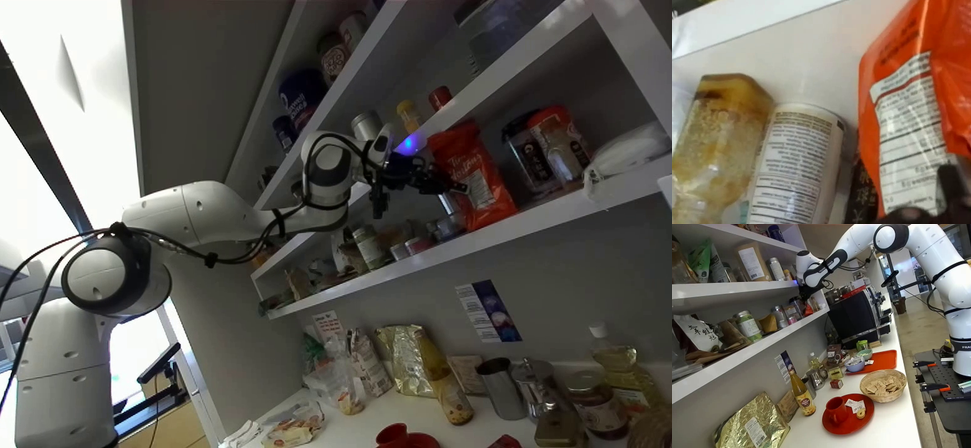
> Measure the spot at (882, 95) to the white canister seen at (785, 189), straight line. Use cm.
12.3
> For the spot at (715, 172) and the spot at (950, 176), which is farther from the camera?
spot at (715, 172)
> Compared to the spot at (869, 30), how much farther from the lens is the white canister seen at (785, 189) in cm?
6.2
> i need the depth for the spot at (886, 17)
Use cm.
20.7
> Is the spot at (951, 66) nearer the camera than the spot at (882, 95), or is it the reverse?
spot at (951, 66)
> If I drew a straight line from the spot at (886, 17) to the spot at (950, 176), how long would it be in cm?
9.2
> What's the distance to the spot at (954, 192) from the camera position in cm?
13.6
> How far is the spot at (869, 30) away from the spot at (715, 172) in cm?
12.6
